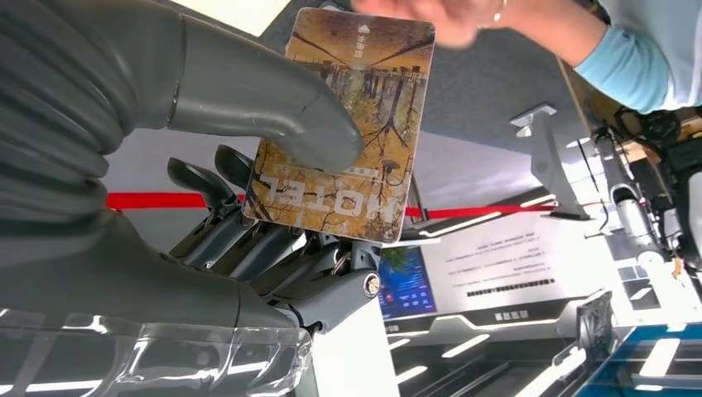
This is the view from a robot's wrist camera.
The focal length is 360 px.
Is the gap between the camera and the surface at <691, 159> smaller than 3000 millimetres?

Yes

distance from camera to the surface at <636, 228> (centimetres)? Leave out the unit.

144.7

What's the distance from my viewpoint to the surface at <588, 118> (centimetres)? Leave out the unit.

161.2

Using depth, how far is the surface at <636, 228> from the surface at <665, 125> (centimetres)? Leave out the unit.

41.9

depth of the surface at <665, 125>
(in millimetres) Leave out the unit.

1302

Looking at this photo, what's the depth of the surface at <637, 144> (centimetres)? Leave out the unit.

142.5

